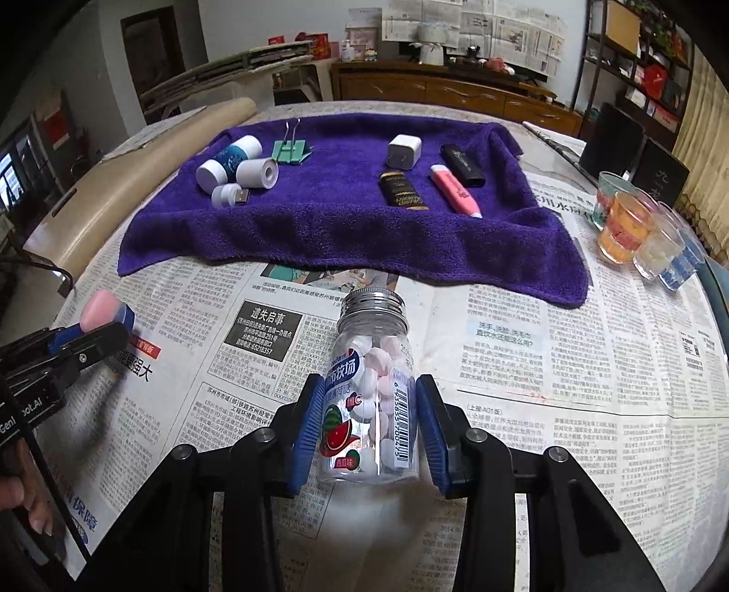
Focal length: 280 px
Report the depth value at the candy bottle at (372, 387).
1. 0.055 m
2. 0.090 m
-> 2.
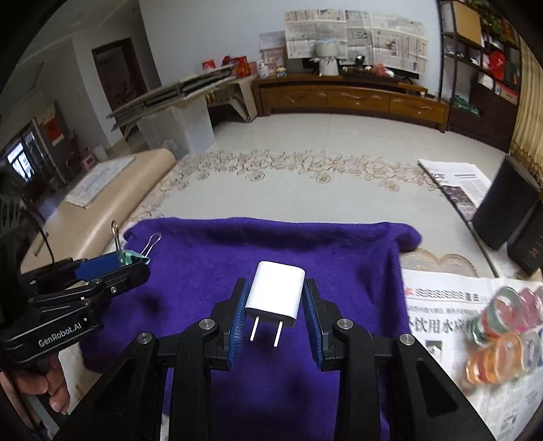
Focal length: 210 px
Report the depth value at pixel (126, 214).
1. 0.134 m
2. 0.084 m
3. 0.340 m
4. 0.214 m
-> 3.
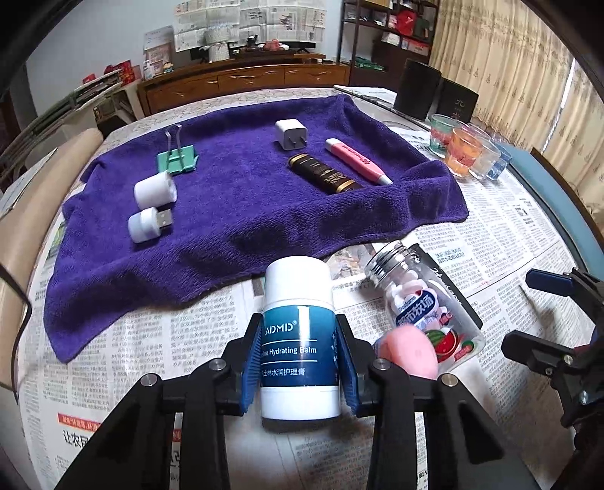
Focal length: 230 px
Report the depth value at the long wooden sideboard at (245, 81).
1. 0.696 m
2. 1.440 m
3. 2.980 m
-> 2.
